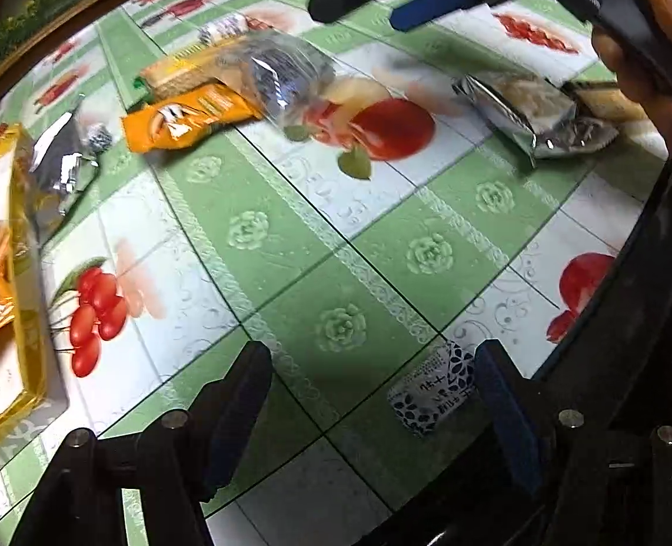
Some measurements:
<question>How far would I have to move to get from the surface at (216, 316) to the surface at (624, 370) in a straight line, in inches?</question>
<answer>about 7.3 in</answer>
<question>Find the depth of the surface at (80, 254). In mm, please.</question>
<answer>about 186 mm</answer>
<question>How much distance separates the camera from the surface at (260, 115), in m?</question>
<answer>about 0.211 m</answer>
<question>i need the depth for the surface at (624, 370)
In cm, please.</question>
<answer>about 11.9 cm</answer>
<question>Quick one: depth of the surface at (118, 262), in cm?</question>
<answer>about 17.9 cm</answer>
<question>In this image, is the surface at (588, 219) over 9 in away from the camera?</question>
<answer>no</answer>
